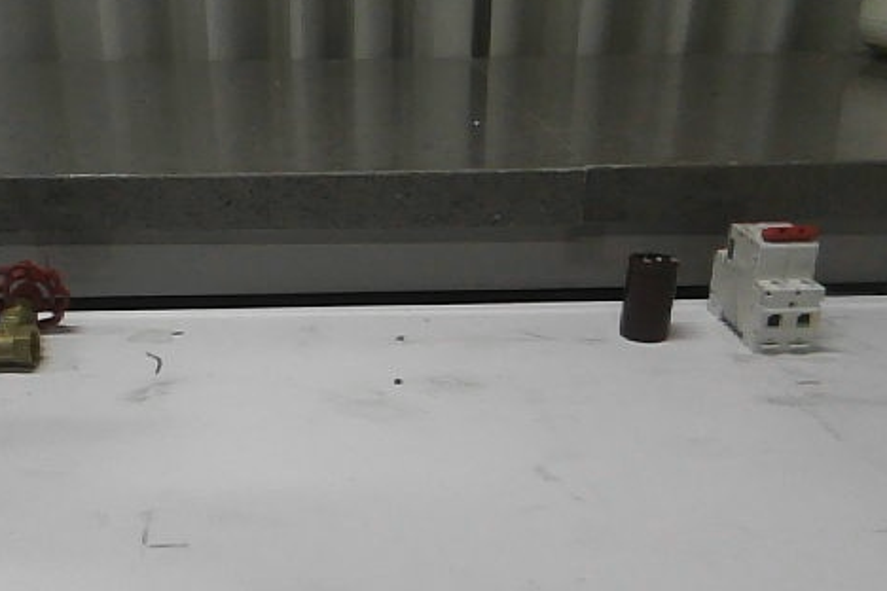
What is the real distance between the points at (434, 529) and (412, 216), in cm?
27.8
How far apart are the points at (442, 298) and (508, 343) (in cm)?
8.4
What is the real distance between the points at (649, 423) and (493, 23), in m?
0.859
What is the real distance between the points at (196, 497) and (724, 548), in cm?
23.7
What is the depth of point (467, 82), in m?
1.227
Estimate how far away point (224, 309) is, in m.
0.650
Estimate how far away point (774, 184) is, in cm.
62.2
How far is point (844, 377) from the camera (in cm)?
54.5
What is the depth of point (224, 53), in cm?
120.7
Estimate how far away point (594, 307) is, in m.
0.642
